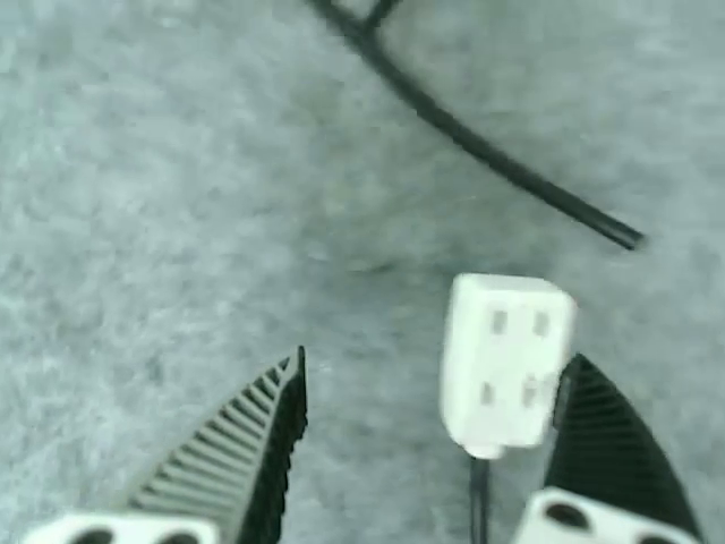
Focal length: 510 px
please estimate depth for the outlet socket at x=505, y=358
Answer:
14.2 centimeters
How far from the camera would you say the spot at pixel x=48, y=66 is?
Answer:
14.8 centimeters
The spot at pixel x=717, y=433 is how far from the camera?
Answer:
17.3 centimeters
